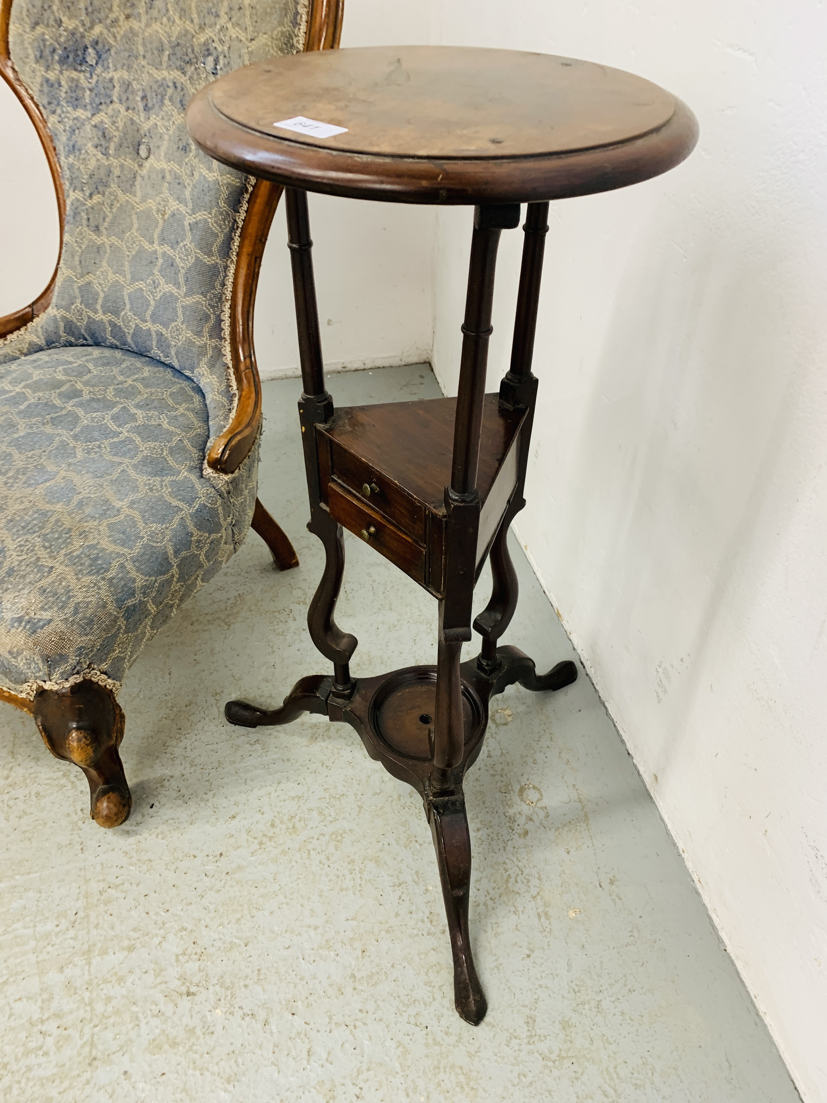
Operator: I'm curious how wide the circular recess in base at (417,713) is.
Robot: 12cm
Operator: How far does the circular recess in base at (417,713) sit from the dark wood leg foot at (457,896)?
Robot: 20cm
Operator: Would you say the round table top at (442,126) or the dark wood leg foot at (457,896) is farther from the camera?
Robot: the dark wood leg foot
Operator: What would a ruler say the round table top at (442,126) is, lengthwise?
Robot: 31cm
